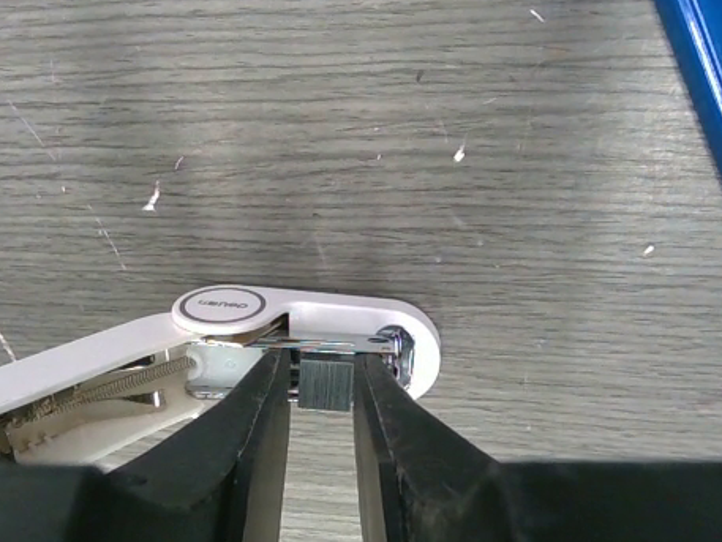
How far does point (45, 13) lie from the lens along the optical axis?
14.9 cm

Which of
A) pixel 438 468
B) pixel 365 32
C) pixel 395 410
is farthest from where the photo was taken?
pixel 365 32

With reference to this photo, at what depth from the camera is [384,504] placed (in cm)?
7.8

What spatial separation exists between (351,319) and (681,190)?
0.267 feet

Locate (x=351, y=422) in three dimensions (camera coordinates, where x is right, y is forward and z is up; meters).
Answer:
(-0.003, 0.173, -0.043)

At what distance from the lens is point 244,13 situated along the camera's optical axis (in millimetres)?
144

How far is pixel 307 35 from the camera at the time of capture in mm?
144

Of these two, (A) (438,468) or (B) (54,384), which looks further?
(B) (54,384)

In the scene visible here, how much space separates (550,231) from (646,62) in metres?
0.041

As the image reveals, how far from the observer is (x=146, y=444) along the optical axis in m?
0.185

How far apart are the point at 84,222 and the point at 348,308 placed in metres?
0.076

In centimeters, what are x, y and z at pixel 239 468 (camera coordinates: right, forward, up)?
(-1.6, 7.9, -2.6)

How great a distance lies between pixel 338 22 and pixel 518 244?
0.218 feet

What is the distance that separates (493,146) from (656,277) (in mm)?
50

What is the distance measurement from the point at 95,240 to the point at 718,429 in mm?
170

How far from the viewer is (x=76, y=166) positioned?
161 millimetres

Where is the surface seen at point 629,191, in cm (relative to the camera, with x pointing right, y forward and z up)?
(6.1, 14.5, 1.8)

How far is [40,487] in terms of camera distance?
0.032 m

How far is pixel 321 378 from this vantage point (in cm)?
14.7

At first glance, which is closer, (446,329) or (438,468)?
(438,468)

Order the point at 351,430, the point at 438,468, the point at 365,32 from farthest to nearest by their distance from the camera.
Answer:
the point at 351,430 → the point at 365,32 → the point at 438,468

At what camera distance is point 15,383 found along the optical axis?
0.390 ft

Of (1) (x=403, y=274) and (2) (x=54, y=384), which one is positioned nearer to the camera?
(2) (x=54, y=384)
